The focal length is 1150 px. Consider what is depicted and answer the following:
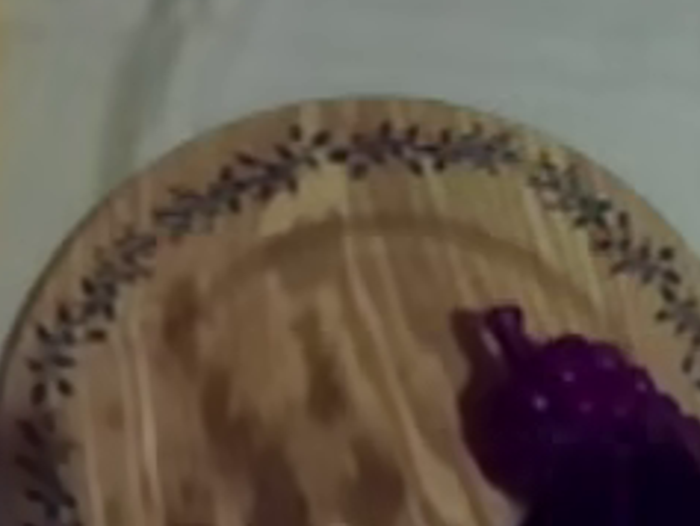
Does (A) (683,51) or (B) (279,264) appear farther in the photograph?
(A) (683,51)

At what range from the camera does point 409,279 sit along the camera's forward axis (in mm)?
502

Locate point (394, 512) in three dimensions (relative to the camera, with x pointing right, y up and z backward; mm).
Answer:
(16, -105, -474)

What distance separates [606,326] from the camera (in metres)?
0.512

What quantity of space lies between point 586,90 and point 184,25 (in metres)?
0.196

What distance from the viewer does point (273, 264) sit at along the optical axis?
0.491 metres

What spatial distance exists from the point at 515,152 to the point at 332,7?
0.110m

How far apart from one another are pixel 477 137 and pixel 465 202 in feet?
0.105

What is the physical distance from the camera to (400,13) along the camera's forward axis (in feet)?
1.760

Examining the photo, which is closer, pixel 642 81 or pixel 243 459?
pixel 243 459

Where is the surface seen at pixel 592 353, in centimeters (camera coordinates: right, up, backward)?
(10.8, -4.1, -50.4)

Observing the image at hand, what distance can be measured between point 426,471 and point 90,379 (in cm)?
14.6

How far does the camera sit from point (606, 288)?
20.34 inches

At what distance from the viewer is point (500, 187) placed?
51.9cm

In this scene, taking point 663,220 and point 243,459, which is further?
point 663,220

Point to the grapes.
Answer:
(556, 397)

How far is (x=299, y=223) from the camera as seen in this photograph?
49.8 centimetres

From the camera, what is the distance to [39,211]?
18.86 inches

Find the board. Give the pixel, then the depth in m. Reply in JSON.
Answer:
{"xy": [228, 424], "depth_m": 0.471}
